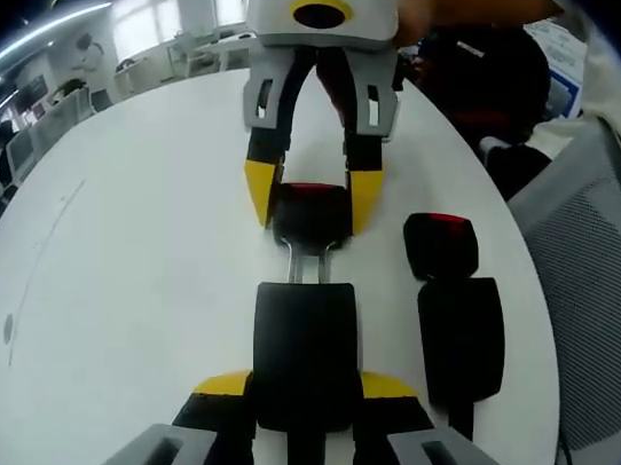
Find the distance between the spot at (367, 392) and the camera. Use cm. No need to be exact.
The depth is 8 centimeters.
What is the Euclidean distance between the spot at (196, 394) and the spot at (403, 326), in cm? No need to be exact.
~12 centimeters
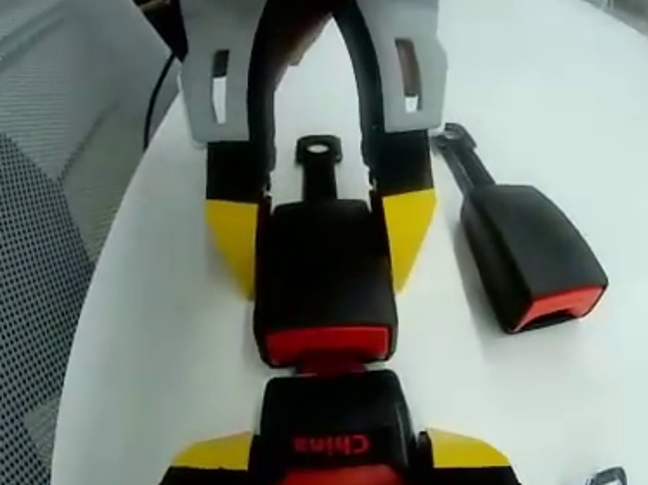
Find the distance between the spot at (562, 480) and the camera. Use cm. No need to be exact.
The depth is 10 centimeters.
What is the Euclidean distance between the spot at (345, 196) and the spot at (411, 90), in cm? No need to be exact.
~9 centimeters
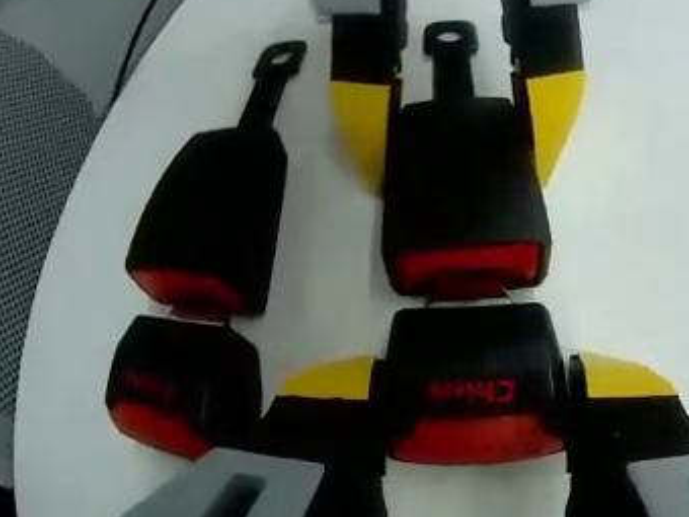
Find the distance between the spot at (669, 128) and the camera. Use cm. No need to be exact.
The depth is 16 centimeters.
What is the Euclidean distance between the spot at (205, 25) and the spot at (386, 80), in cm? No need to be exact.
~23 centimeters
